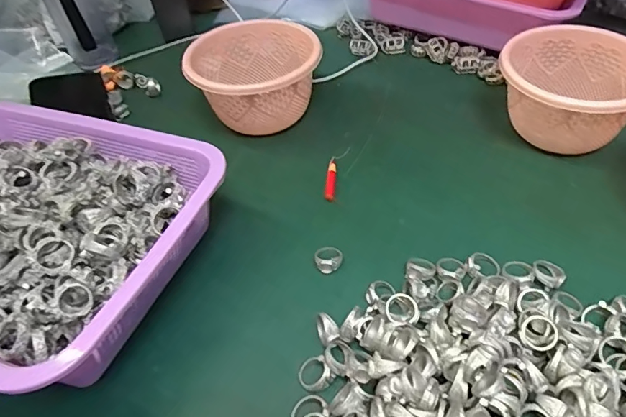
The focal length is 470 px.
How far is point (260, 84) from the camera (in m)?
0.500
